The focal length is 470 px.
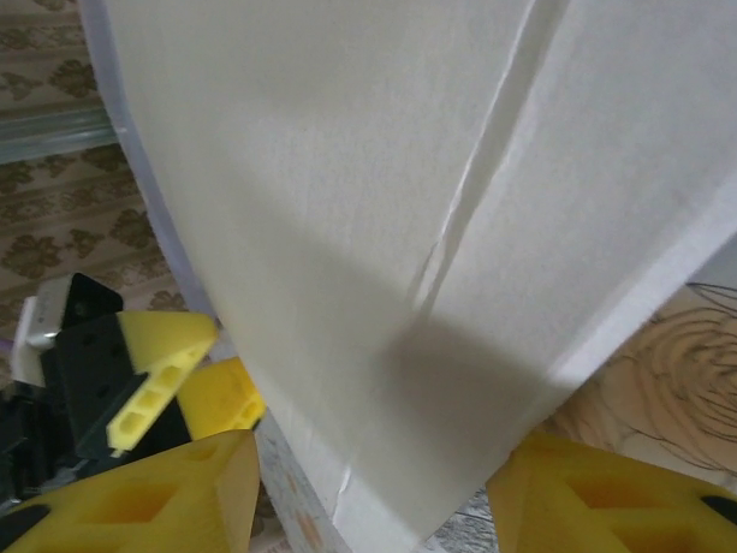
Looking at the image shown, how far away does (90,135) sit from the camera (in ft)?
2.342

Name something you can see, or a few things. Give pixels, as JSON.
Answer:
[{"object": "tilted panel", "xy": [375, 203]}]

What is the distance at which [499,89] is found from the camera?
6.5 cm

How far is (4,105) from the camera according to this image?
63.6 centimetres

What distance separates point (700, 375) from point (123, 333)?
20.2 cm

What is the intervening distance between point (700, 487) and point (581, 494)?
1.6 cm

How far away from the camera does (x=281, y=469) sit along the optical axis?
395 millimetres

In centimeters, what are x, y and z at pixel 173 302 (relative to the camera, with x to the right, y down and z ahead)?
(-27.7, 3.7, 66.5)

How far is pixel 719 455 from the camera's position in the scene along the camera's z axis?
0.225ft

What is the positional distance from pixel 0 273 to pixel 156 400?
570 millimetres

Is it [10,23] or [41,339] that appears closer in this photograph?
[41,339]

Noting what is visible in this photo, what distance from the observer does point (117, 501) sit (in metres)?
0.070

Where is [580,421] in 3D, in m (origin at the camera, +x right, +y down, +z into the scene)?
(0.041, 0.028, 0.090)

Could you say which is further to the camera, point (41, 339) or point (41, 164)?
point (41, 164)

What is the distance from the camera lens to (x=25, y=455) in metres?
0.194

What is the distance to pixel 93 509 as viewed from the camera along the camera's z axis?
65 millimetres

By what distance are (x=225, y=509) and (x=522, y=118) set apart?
75 millimetres

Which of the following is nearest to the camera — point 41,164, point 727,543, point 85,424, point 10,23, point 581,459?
point 727,543
